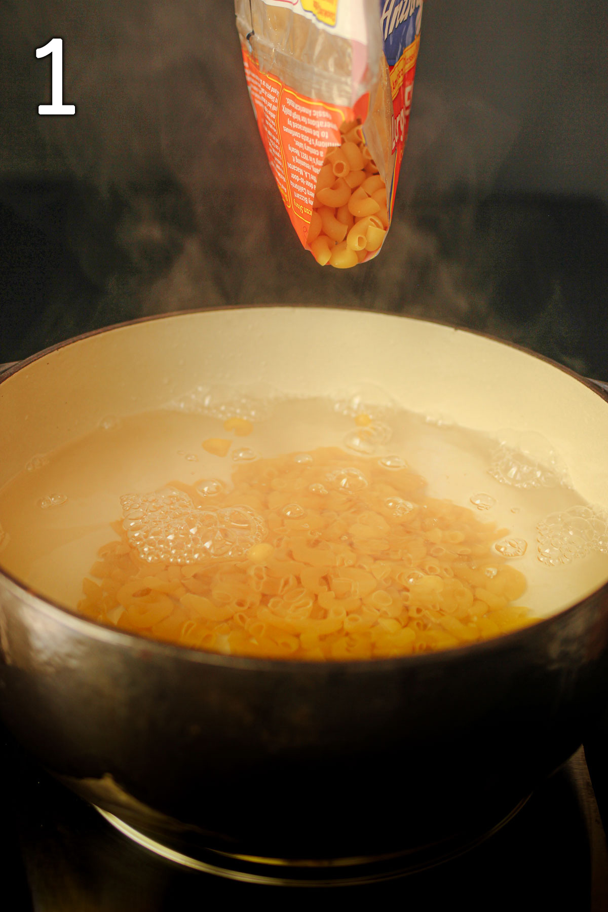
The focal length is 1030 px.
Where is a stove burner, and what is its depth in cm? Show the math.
Position in the image: (319, 867)
Endpoints: (118, 831), (523, 805)
Span in the image = √((523 - 118)² + (831 - 805)²) = 406 px
Actual span ≈ 17.5 cm
Depth = focal length × actual span / span in the image = 1030 × 17.5 / 406 = 44.4 cm
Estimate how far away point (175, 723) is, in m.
0.38
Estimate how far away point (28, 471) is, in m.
0.61
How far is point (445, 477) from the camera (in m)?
0.65
